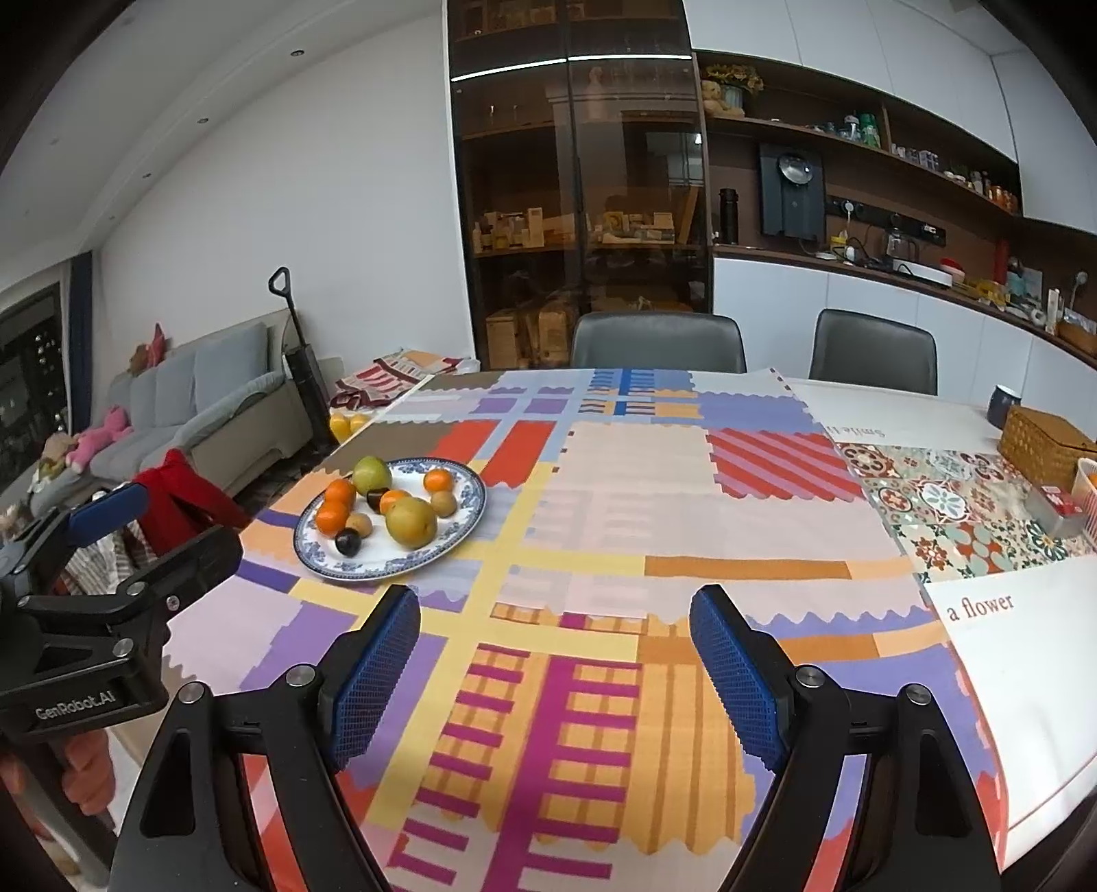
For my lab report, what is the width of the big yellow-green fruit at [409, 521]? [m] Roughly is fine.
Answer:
About 0.05 m
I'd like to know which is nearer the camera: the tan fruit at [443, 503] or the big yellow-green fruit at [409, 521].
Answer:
The big yellow-green fruit
